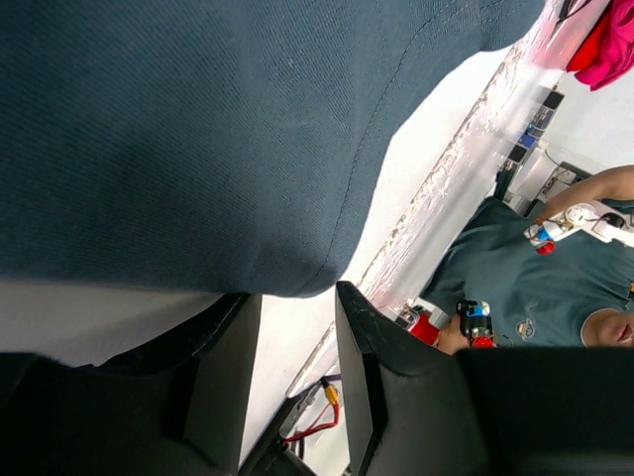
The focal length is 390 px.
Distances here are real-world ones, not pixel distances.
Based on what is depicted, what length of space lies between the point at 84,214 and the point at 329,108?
70 mm

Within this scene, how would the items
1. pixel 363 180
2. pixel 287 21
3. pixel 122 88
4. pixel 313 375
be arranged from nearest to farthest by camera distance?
pixel 122 88
pixel 287 21
pixel 363 180
pixel 313 375

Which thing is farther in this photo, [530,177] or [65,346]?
[530,177]

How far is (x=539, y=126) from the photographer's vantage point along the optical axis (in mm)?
790

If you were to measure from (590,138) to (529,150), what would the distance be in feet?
4.99

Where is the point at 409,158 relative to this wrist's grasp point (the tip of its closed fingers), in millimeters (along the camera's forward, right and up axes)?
(79, 62, 68)

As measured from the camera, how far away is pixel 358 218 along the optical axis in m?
0.16

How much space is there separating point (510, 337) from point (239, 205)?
3.731ft

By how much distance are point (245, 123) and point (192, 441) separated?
67mm

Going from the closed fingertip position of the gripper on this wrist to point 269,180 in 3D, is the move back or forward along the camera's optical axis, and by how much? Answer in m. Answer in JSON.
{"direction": "back", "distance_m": 0.043}

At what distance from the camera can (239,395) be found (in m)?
0.11

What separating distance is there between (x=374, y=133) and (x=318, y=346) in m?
0.22

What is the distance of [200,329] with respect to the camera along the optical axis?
0.311ft

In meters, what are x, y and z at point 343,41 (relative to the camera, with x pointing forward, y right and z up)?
(0.102, 0.008, 0.054)

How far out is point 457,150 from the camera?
0.32 meters

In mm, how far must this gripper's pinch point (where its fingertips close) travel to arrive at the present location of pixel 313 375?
240

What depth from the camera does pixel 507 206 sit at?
1.08 m

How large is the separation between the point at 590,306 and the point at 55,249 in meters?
1.22

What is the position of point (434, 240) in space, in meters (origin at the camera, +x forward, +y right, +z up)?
(0.540, 0.169, 0.005)

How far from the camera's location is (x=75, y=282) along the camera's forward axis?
0.261 ft

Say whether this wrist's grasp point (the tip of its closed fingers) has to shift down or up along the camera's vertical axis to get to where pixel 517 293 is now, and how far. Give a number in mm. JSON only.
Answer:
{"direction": "down", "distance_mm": 117}

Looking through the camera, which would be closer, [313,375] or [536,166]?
[313,375]

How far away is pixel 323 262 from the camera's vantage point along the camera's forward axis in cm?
15.0

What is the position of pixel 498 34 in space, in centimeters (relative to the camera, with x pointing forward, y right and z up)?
(15.1, 7.3, 8.3)

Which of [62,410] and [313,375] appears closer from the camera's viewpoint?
[62,410]

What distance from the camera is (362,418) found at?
3.11 inches

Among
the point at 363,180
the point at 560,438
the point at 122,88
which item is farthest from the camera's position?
the point at 363,180
